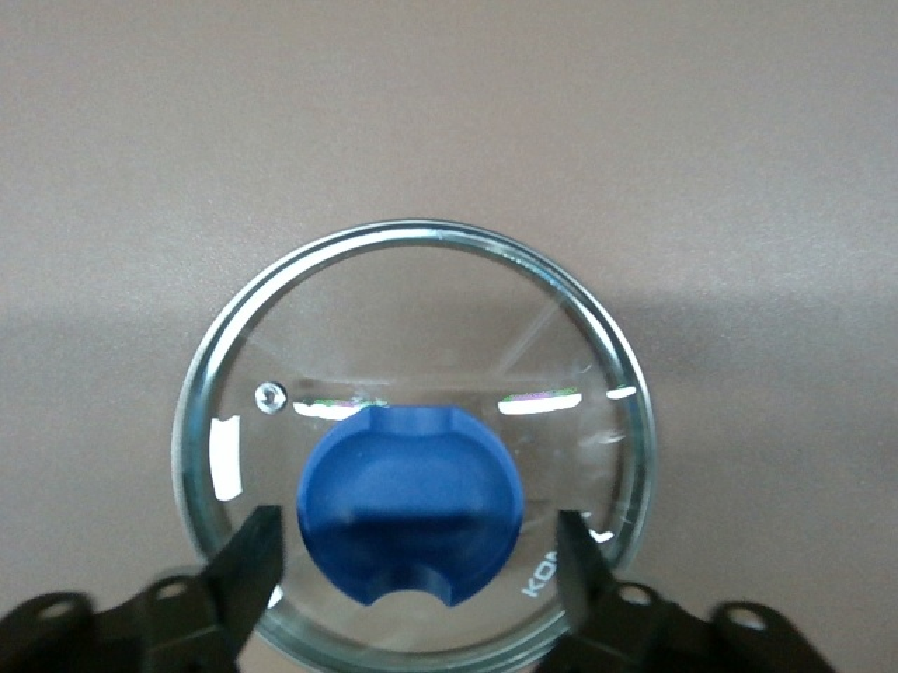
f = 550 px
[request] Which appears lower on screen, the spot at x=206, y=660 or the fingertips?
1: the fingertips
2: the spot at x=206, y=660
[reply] 2
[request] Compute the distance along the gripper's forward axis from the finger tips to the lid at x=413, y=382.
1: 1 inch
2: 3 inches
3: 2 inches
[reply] 3
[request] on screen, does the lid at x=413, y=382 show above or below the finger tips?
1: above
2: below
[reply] 1
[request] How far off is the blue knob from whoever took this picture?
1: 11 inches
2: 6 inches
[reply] 2
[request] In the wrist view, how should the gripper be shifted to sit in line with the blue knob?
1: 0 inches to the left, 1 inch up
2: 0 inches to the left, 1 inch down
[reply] 1
